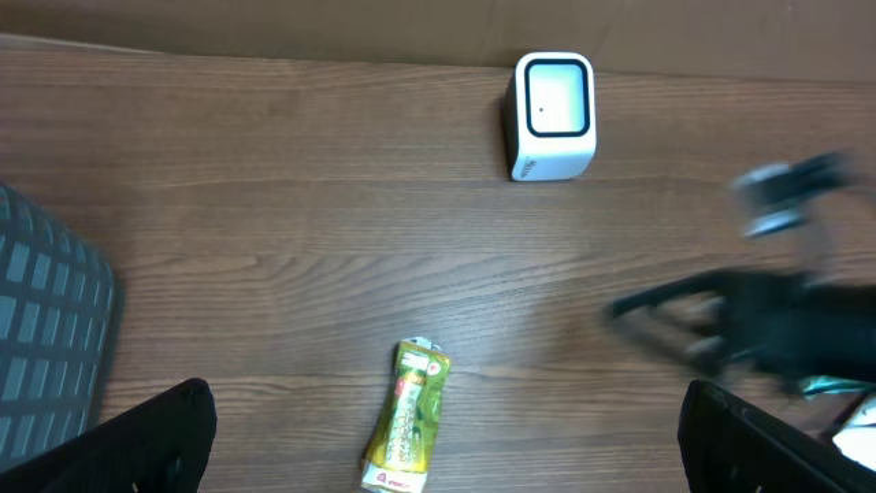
- Quick check: fingertips to the grey plastic basket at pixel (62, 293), along the approach axis, how far?
- Roughly 211 mm
- Say whether the arm needs to shift left or right to align with the grey plastic basket.
- Left
